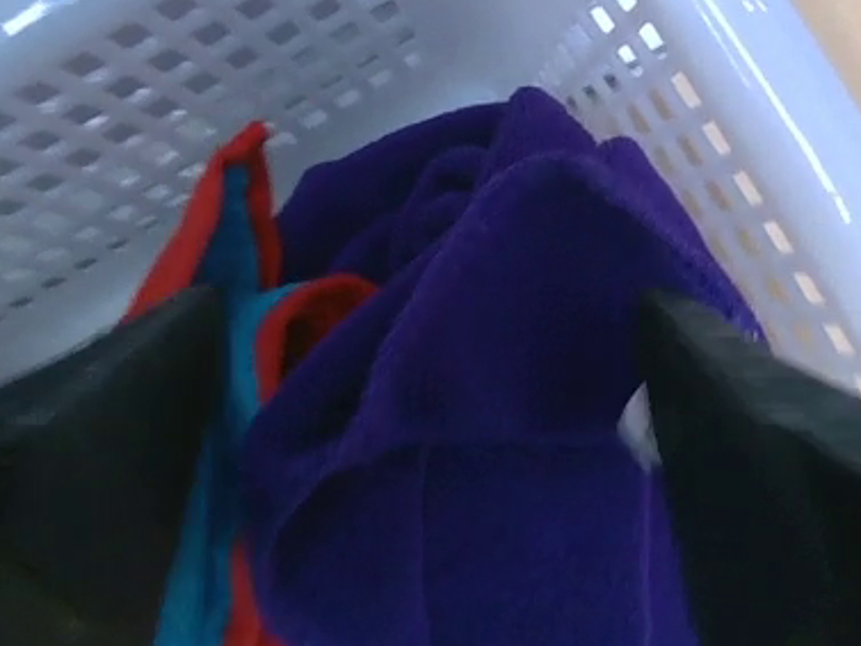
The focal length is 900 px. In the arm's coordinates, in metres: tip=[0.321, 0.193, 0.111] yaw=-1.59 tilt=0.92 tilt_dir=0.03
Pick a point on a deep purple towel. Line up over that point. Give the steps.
Deep purple towel: pixel (460, 533)
Going straight down, the gripper lands at: (428, 306)
Gap right in the picture ≈ 0.005 m
Gap up in the picture ≈ -0.039 m
Picture right, in the arm's axes = (cos(yaw), sin(yaw)) = (cos(-1.59), sin(-1.59)) = (-0.019, -1.000)
Picture up, in the arm's axes = (-sin(yaw), cos(yaw)) = (1.000, -0.019)
Move = gap right * picture right + gap up * picture up = 0.005 * (-0.019, -1.000) + (-0.039) * (1.000, -0.019) = (-0.039, -0.004) m
Target = tip + move = (0.321, 0.193) + (-0.039, -0.004) = (0.282, 0.189) m
Length of the move = sqrt((-0.039)^2 + (-0.004)^2) = 0.039 m
Lined up to begin with (within 0.02 m)? 0.039 >= 0.02, so no
